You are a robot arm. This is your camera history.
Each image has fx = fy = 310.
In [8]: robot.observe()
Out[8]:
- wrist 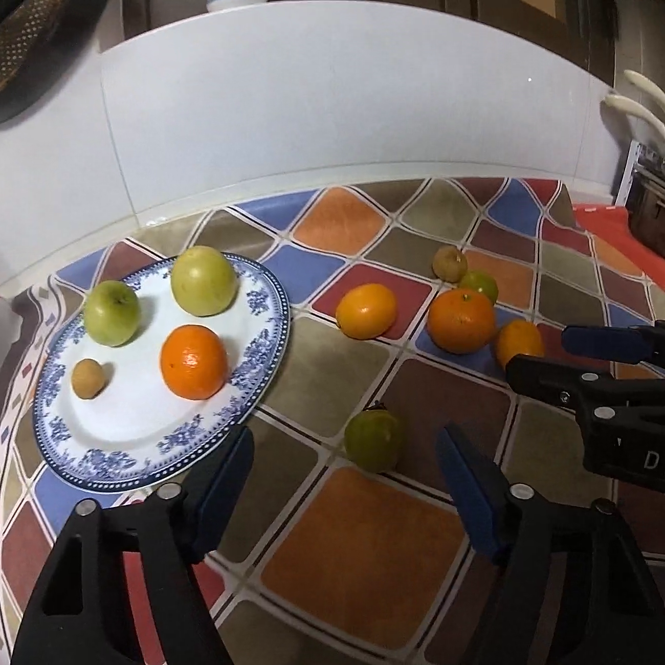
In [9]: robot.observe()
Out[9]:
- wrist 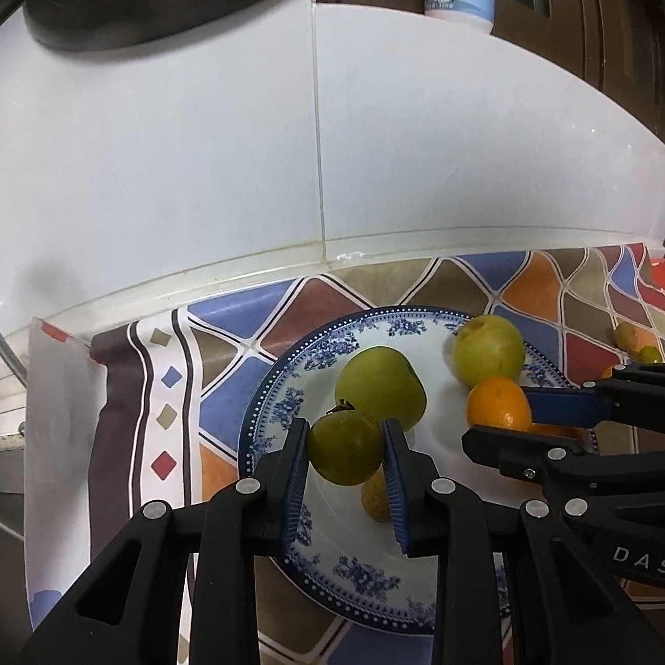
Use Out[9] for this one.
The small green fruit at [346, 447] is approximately 3 centimeters in width.
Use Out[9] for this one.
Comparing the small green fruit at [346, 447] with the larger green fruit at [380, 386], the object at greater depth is the larger green fruit.
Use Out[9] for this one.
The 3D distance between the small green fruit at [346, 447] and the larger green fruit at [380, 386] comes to 6 centimeters.
